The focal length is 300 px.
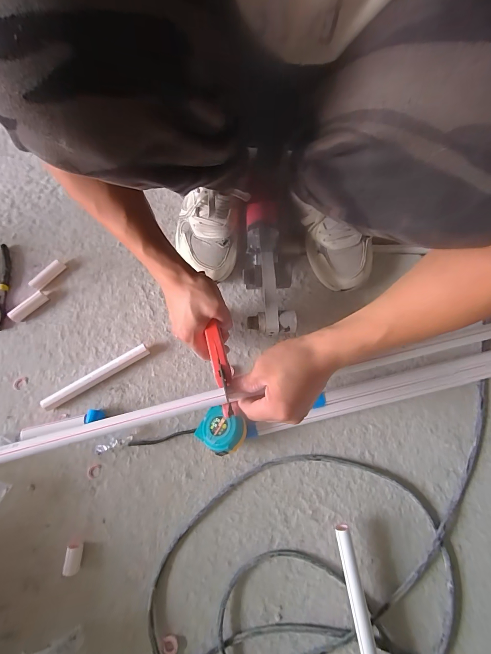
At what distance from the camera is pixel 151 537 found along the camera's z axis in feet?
1.433

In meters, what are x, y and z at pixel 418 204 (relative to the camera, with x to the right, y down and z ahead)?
(0.093, -0.066, 0.163)

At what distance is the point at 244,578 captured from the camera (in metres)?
0.422

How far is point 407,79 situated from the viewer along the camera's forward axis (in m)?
0.136

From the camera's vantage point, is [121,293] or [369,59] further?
[121,293]

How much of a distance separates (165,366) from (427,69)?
18.27 inches

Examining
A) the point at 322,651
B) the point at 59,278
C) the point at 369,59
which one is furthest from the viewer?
the point at 59,278

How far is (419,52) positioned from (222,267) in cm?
40.0

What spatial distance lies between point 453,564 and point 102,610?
49.3 centimetres

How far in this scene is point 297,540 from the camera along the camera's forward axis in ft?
1.434

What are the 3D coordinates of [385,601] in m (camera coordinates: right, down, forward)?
(0.192, 0.377, 0.415)

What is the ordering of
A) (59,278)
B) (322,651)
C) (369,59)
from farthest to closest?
1. (59,278)
2. (322,651)
3. (369,59)

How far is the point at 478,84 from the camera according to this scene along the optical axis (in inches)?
4.54

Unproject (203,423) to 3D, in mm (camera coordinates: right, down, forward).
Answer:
(-63, 144, 447)

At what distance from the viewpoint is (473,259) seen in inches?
10.71

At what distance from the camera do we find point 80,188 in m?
0.341

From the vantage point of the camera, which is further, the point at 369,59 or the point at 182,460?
the point at 182,460

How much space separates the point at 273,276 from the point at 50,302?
39.2cm

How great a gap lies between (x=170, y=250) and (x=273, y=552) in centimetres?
44.6

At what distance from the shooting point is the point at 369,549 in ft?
1.427

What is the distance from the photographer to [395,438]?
48.1 centimetres

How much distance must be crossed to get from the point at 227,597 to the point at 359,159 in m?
0.534

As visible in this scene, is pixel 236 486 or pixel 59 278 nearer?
pixel 236 486
